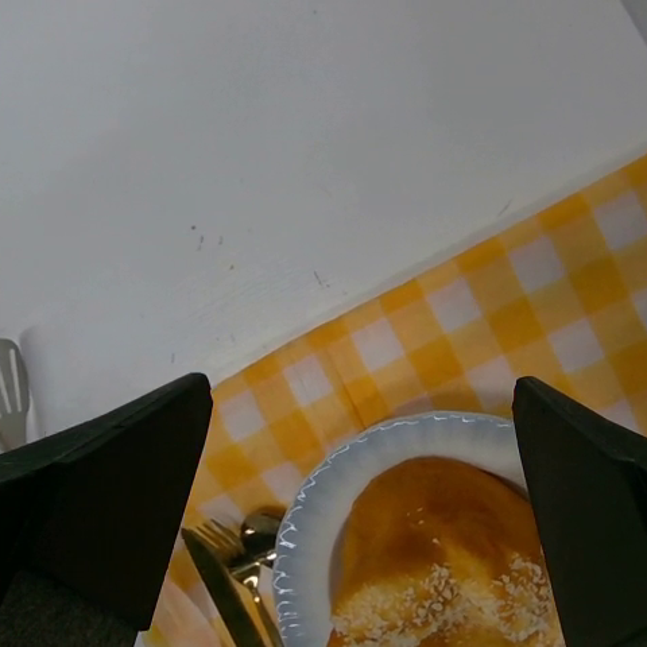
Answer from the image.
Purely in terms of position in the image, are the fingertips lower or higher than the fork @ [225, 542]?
higher
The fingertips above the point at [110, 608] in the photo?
yes
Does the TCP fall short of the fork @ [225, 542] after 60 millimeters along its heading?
no
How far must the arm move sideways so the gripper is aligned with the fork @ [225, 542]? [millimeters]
left 95
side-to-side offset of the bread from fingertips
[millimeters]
right 32
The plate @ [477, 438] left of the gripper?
no
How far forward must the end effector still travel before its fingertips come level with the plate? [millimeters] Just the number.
54
